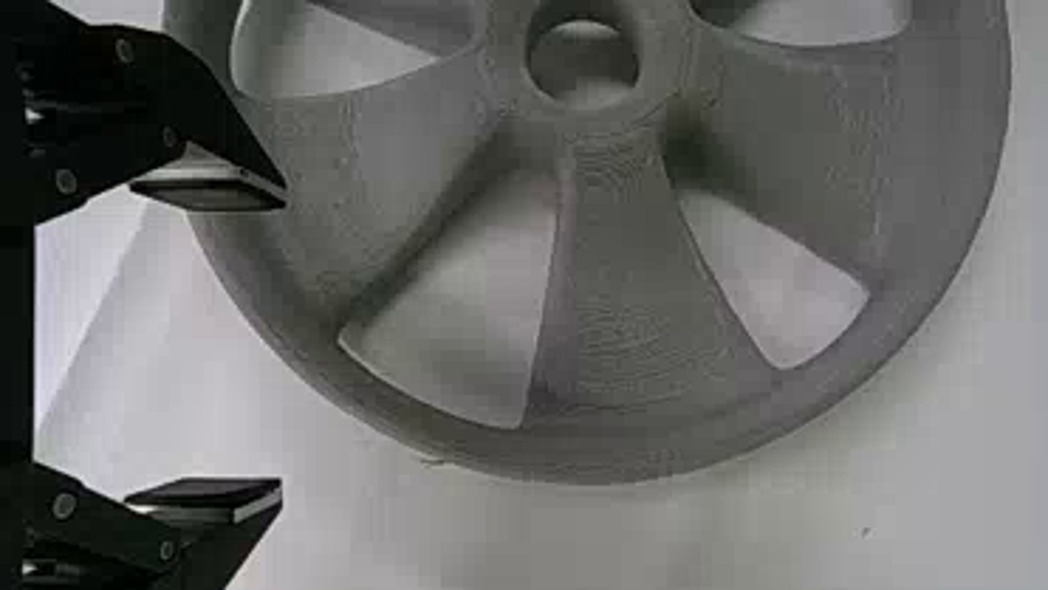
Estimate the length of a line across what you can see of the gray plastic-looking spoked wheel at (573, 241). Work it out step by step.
Actual size ~ 25.5 cm
Endpoints: (201, 241), (970, 241)
Size in the image = 970 - 201 = 769 px
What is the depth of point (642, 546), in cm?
24.0
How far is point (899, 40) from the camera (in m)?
0.231
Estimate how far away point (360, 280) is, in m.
0.232
